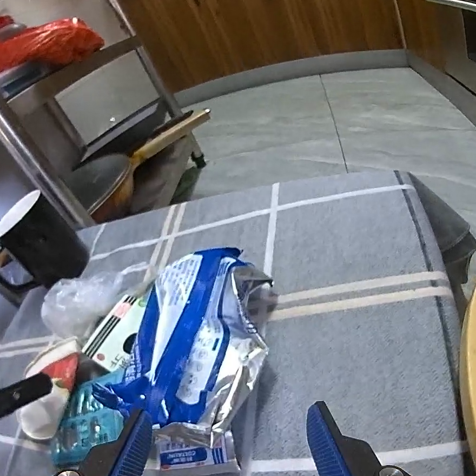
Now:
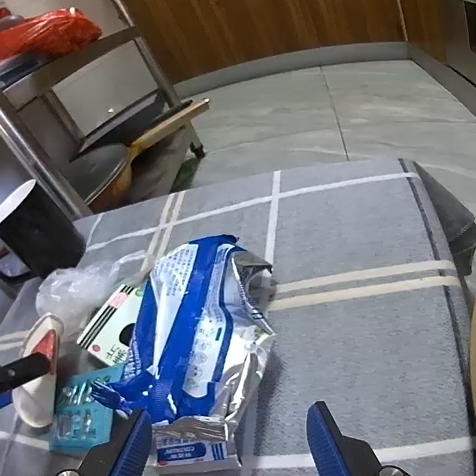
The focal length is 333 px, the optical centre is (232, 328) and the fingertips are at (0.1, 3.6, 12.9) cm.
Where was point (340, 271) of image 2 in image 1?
[336, 283]
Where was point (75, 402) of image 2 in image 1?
[78, 412]
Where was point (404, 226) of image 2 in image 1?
[399, 238]
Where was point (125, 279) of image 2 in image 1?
[128, 290]
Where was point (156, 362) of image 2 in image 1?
[153, 368]
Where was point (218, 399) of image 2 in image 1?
[208, 408]
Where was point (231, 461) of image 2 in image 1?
[231, 464]
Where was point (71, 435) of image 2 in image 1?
[79, 445]
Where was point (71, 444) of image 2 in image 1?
[78, 452]
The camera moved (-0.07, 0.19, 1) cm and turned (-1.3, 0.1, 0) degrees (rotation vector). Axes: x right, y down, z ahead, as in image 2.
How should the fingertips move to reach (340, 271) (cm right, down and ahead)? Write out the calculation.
Match in image 1: (336, 283)
Lens distortion: small
Without the rotation = (336, 283) rotated by (1.3, -0.1, 0) degrees = (336, 275)
Disparity in x = 336 - 340 = -4 px, too small to triangulate
Estimated depth ≈ 23.4 cm
Right of the camera ≈ 8.0 cm
Down from the camera ≈ -4.2 cm
Offset = (right, down, depth) - fingertips = (8.0, -4.2, 23.4) - (0.1, 3.6, 12.9) = (7.9, -7.8, 10.5) cm
Between the fingers? no
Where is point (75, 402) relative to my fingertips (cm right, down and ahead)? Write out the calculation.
Match in image 1: (78, 412)
Lens distortion: too large to triangulate
Estimated depth ≈ 23.4 cm
Right of the camera ≈ -12.2 cm
Down from the camera ≈ 5.7 cm
Offset = (right, down, depth) - fingertips = (-12.2, 5.7, 23.4) - (0.1, 3.6, 12.9) = (-12.3, 2.1, 10.5) cm
Between the fingers? no
